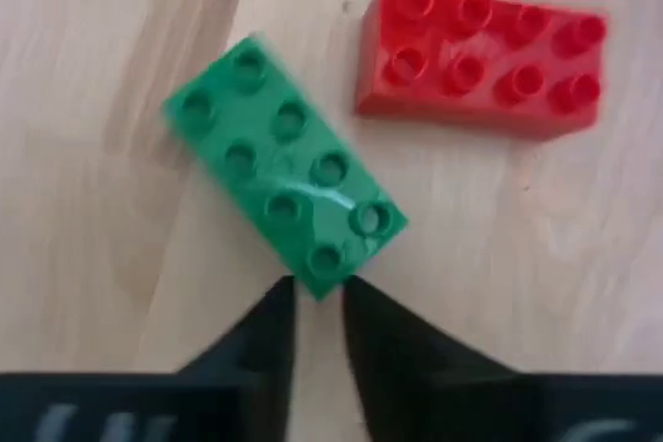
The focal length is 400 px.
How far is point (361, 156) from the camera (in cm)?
12.4
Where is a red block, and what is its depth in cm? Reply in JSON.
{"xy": [488, 63], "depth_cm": 10.7}
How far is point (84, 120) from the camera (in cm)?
11.9
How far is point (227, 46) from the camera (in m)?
0.123
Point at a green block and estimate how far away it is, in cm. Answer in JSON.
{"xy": [307, 194], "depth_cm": 10.1}
